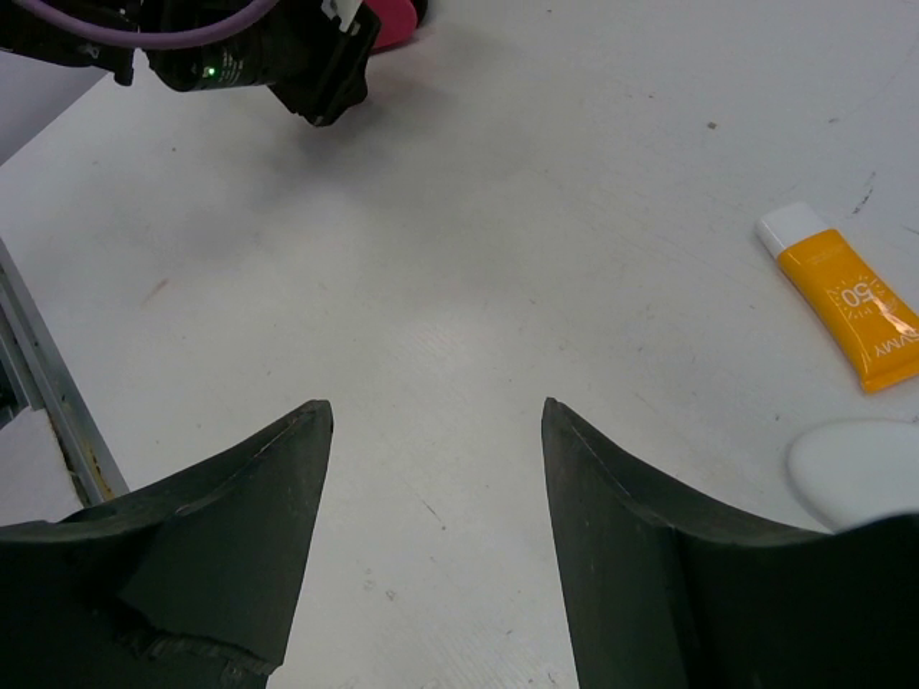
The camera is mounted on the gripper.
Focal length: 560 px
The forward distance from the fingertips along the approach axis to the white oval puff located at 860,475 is 5 centimetres.
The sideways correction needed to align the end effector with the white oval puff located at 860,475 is 20 centimetres to the right.
